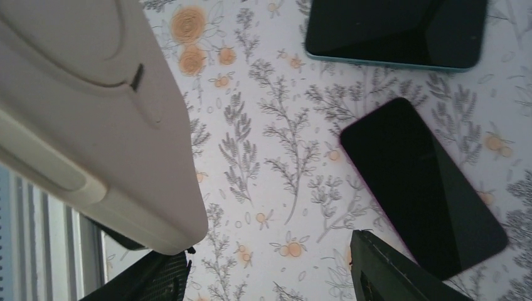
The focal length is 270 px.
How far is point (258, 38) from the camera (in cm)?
26.7
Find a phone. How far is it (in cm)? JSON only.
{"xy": [449, 230], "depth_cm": 21.6}
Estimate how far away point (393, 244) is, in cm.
23.1
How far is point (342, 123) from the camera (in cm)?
24.6
